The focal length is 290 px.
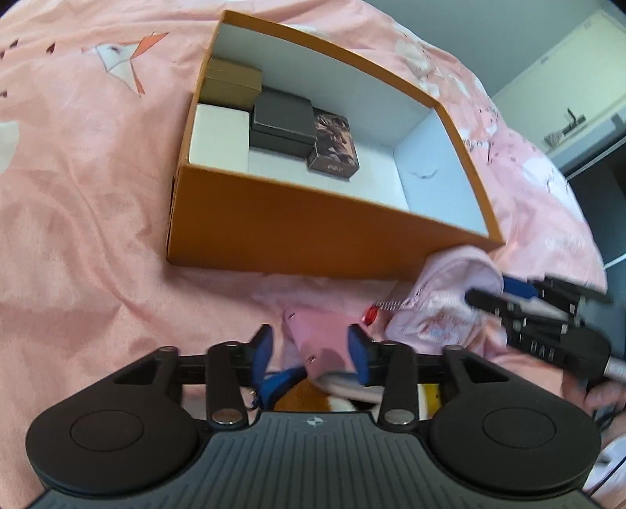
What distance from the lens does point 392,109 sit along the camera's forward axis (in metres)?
0.329

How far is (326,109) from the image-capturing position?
32.2 cm

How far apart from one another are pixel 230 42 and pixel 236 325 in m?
0.258

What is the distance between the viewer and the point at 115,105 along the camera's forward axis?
0.171 metres

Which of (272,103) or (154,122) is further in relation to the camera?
(272,103)

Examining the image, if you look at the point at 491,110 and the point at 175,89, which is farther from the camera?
the point at 491,110

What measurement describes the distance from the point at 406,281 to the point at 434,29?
1975 millimetres

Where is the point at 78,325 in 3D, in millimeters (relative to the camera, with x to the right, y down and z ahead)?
(-127, 32, 117)

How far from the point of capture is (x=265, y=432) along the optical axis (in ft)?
0.184

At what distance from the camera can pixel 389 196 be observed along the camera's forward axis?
14.52 inches

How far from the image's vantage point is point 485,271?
0.230 metres

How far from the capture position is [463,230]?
0.216 meters

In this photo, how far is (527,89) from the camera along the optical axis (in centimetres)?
154.0

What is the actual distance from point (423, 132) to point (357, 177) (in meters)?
0.124

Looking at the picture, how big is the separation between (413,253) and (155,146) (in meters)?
0.237

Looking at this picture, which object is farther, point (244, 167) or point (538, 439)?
point (244, 167)

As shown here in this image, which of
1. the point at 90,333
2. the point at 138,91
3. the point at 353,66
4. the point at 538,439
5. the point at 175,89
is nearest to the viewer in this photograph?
the point at 538,439

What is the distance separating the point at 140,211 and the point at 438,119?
0.361 m

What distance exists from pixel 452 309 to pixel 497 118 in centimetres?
114.1

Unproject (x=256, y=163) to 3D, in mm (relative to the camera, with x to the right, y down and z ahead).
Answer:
(-58, -101, 272)

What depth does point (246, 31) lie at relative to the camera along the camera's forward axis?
205 mm

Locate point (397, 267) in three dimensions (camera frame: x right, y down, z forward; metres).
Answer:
(0.078, 0.001, 0.274)

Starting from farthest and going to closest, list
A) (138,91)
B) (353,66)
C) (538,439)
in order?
(353,66), (138,91), (538,439)
